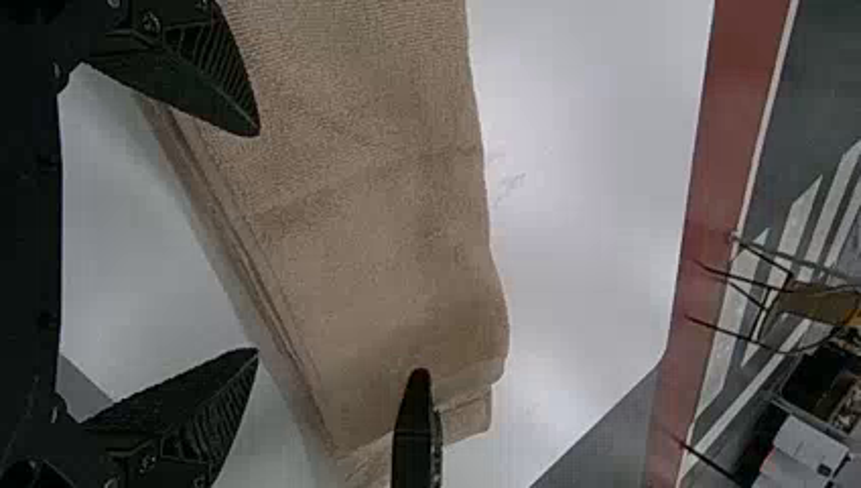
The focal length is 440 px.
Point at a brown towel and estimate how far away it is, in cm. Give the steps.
Pixel: (376, 222)
Opposite edges: (210, 256), (488, 218)
Span in pixels = √((488 − 210)² + (256 − 218)²) = 281 px
Actual span ≈ 18.6 cm
Distance = focal length × actual span / span in pixels = 440 × 18.6 / 281 = 29.1 cm
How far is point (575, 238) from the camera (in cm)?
45.1
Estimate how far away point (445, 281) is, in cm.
33.6
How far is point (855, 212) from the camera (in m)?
5.190
